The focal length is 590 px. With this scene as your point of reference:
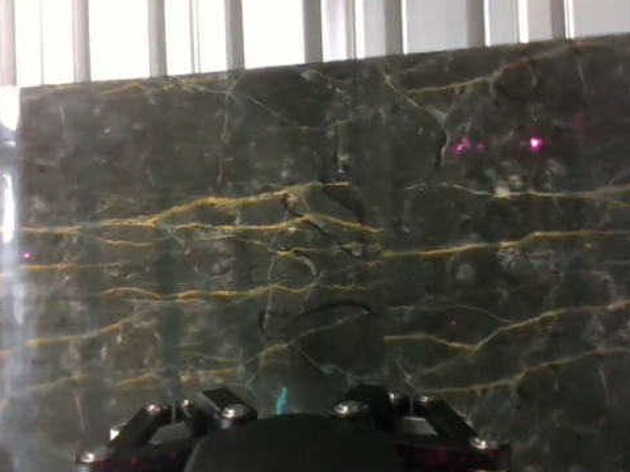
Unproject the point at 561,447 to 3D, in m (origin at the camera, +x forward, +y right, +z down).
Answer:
(0.289, 0.118, 0.102)

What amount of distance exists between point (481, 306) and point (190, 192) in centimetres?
15.5

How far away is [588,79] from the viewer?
0.952 ft

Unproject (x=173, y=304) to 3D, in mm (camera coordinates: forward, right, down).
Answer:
(300, -72, 35)

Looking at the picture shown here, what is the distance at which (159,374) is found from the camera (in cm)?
30.0

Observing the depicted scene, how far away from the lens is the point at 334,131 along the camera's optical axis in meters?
0.296

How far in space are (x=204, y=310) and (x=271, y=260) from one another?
0.042m

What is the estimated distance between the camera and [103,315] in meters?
0.301

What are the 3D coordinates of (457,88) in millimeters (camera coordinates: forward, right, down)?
(293, 70, -73)

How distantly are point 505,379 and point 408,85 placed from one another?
0.151 meters

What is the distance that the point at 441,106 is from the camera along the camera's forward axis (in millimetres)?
293

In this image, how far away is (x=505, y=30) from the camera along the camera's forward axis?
295 mm

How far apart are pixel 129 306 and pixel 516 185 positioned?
0.202 m

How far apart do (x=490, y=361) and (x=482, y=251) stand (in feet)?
0.176

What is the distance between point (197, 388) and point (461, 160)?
0.570 feet

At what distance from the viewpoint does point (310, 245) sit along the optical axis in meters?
0.296

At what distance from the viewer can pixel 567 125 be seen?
29.0 cm

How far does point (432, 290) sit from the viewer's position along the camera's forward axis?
293 mm
